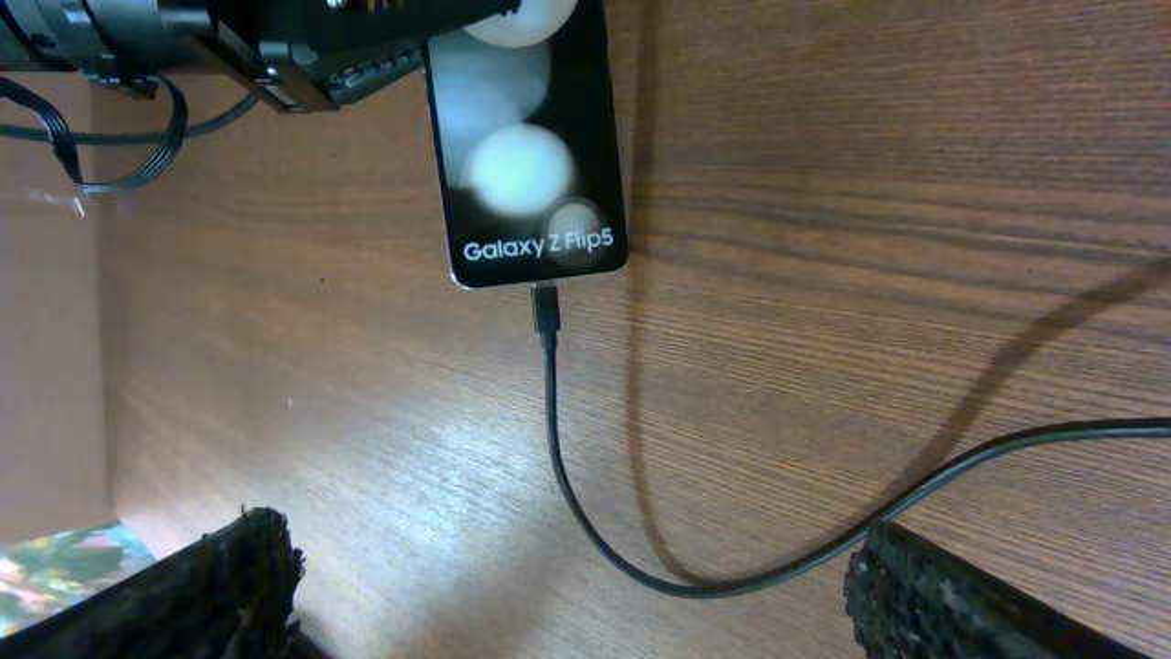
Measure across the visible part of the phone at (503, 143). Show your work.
Physical size ≈ 6.7 cm
Endpoints: (438, 151), (615, 132)
Apparent size = √((615 − 438)² + (151 − 132)²) = 178 px
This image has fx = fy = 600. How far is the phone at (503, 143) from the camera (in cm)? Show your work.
Distance from the camera = focal length × physical size ÷ apparent size = 600 × 6.7 ÷ 178 = 22.6 cm
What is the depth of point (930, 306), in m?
0.183
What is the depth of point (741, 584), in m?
0.226
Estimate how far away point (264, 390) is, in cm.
46.2
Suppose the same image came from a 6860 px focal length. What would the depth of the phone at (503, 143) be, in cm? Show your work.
Distance from the camera = focal length × physical size ÷ apparent size = 6860 × 6.7 ÷ 178 = 258.2 cm
